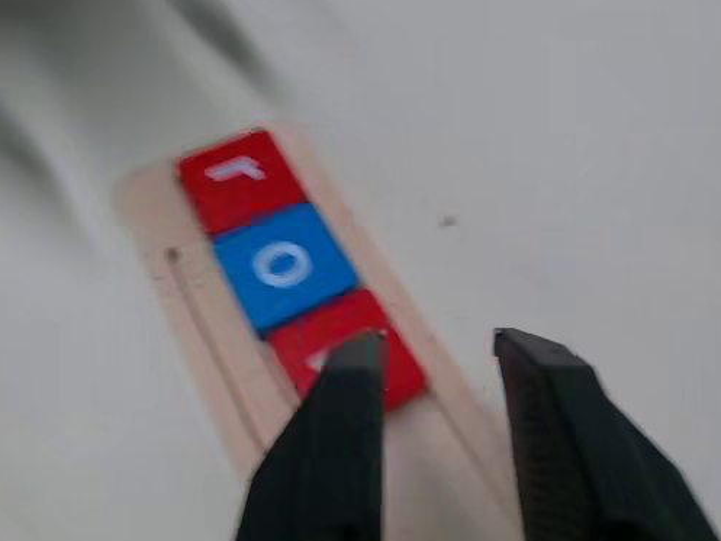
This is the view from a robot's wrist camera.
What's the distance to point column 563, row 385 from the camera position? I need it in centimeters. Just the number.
7.5
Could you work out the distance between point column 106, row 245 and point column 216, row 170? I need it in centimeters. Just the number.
3.9
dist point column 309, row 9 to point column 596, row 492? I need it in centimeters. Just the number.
20.8
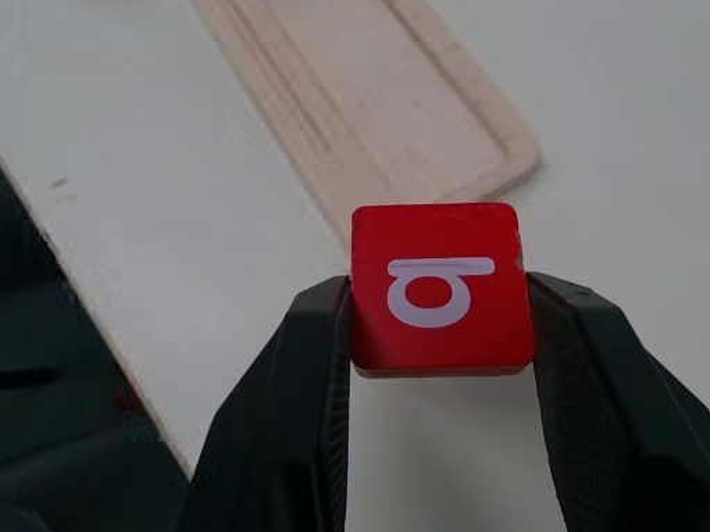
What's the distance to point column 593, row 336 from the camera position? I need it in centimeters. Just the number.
7.0
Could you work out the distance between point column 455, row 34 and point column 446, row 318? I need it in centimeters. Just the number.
10.9
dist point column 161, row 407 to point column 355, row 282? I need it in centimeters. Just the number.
6.6
